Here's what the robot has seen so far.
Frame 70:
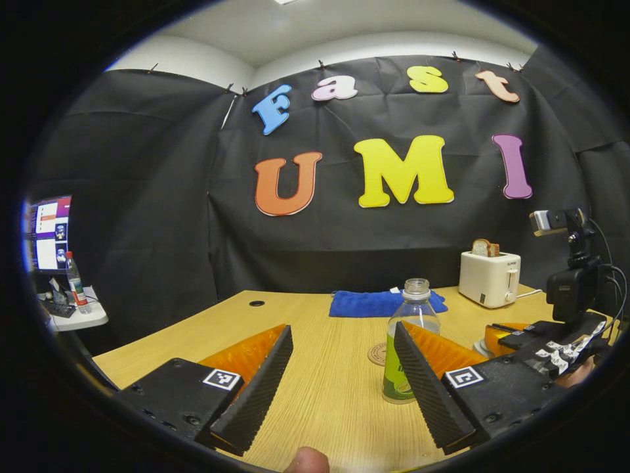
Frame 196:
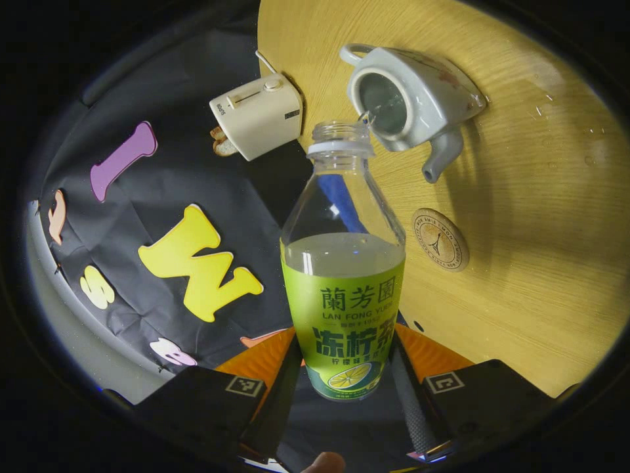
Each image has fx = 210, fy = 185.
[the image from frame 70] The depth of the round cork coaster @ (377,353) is 31.6 cm.
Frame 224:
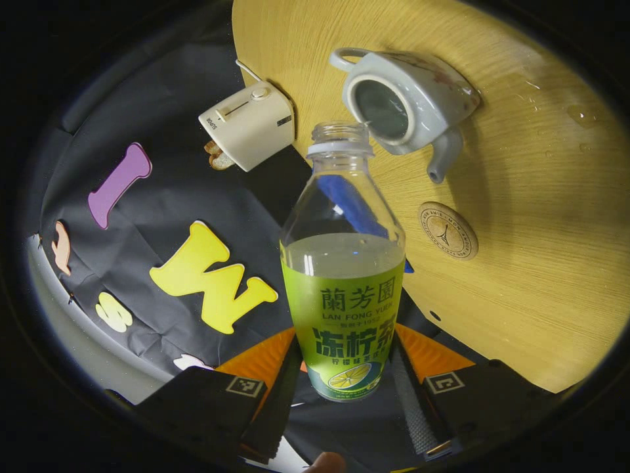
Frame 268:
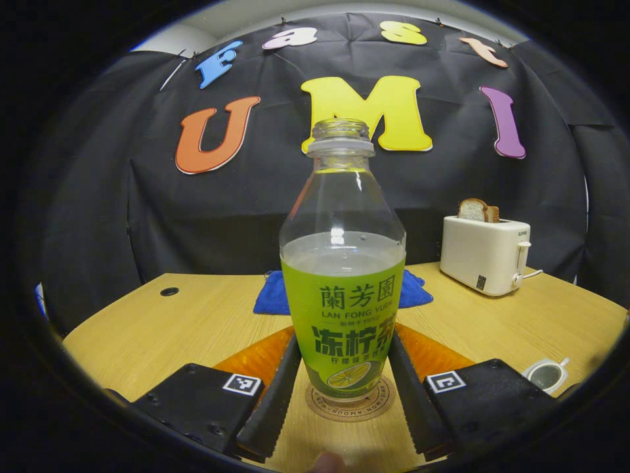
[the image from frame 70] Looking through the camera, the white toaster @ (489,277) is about 38.6 cm away.
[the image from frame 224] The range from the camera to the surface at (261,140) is 36.1 cm.
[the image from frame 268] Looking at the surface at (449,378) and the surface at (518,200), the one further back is the surface at (518,200).
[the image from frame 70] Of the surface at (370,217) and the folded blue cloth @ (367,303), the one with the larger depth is the surface at (370,217).
